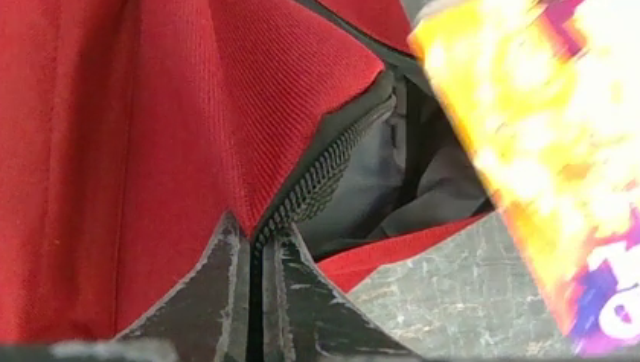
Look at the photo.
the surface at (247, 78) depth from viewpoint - 15.0 centimetres
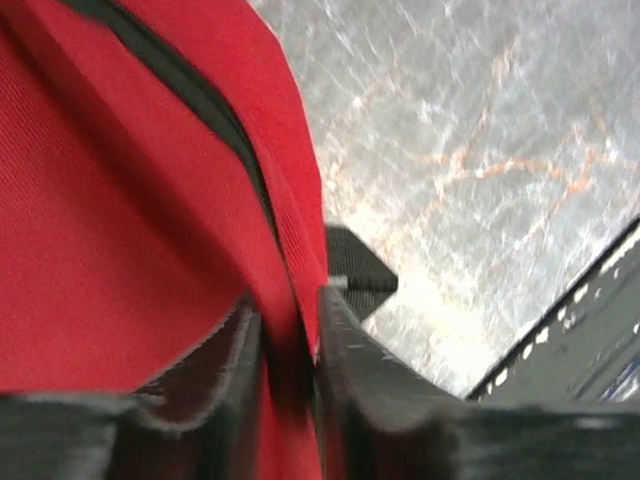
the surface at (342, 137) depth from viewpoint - 26.1 centimetres
